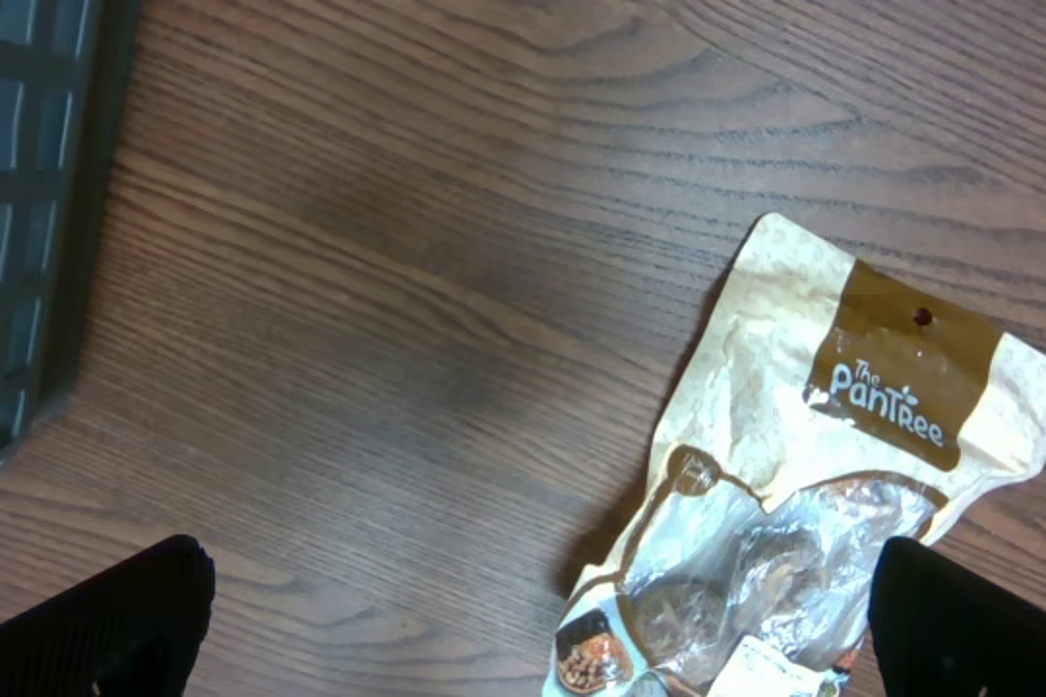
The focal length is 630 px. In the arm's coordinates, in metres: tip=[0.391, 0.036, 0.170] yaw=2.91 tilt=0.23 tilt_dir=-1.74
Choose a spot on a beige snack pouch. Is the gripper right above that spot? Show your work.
Beige snack pouch: pixel (862, 407)
Going straight down, the gripper lands at: (537, 338)
Gap right in the picture: about 0.127 m
Gap up in the picture: about -0.020 m
Picture right, in the arm's axes = (cos(yaw), sin(yaw)) = (cos(2.91), sin(2.91)) = (-0.973, 0.230)
Picture up, in the arm's axes = (-sin(yaw), cos(yaw)) = (-0.230, -0.973)
Move = gap right * picture right + gap up * picture up = 0.127 * (-0.973, 0.230) + (-0.020) * (-0.230, -0.973) = (-0.119, 0.049) m
Target = tip + move = (0.391, 0.036) + (-0.119, 0.049) = (0.272, 0.085) m
Distance to move = sqrt((-0.119)^2 + 0.049^2) = 0.129 m
Lined up (within 0.02 m)? 0.129 >= 0.02, so no
